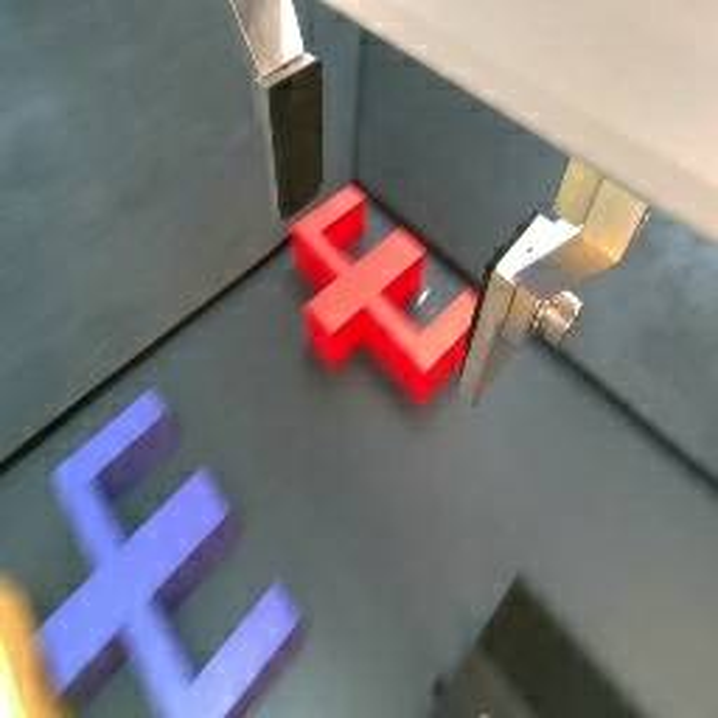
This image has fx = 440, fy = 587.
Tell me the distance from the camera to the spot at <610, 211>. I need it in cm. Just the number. 9.5
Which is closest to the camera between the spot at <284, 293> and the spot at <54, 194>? spot at <54, 194>
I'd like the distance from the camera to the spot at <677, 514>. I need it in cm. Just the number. 28.1
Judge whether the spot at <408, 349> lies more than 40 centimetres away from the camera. no
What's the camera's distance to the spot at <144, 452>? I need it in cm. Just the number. 28.8
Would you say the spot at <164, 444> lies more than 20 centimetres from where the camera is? yes
